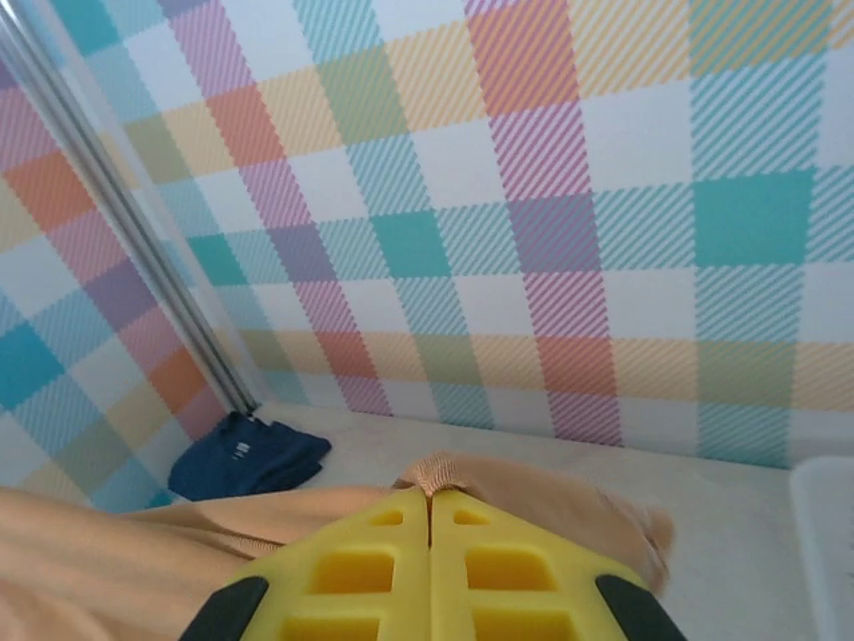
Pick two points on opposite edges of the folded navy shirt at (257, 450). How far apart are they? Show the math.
Actual span: about 25.8 cm
Endpoints: (176, 460), (330, 443)
Apparent span = sqrt((330 - 176)^2 + (460 - 443)^2) = 155 px
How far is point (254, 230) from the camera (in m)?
0.734
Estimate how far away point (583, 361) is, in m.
0.626
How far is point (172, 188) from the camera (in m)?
0.756
